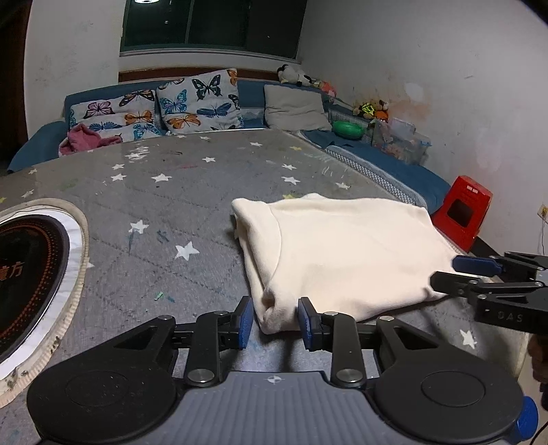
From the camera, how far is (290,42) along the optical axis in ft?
7.796

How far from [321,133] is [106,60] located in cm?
176.7

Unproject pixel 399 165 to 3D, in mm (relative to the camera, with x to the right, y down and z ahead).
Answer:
(875, -536, 1605)

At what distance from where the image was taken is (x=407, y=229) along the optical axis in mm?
286

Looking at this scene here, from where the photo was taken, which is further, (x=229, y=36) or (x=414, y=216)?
(x=229, y=36)

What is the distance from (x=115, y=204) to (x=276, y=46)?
9.965 feet

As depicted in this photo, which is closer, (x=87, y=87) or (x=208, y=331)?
(x=208, y=331)

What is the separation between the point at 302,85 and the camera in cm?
205.1

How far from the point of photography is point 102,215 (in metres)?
0.250

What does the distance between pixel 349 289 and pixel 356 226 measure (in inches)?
3.68

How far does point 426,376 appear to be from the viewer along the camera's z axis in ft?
0.173

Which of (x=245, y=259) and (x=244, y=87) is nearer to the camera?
(x=245, y=259)

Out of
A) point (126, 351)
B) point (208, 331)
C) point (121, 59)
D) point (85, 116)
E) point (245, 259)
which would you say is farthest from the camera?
point (121, 59)

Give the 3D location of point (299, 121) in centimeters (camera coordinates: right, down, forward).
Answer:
(19.3, -98.4, 193.2)

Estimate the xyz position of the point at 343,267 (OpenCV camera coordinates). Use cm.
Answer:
(5.7, 2.2, 21.1)

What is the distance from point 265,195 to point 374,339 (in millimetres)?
269

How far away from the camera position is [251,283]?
0.207m

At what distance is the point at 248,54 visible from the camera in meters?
2.104

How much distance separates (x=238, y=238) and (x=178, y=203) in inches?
3.89

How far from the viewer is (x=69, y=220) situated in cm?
23.6

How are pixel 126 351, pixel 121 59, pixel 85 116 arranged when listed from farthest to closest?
pixel 121 59
pixel 85 116
pixel 126 351

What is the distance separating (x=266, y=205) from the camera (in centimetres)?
25.6

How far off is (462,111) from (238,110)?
5.623ft
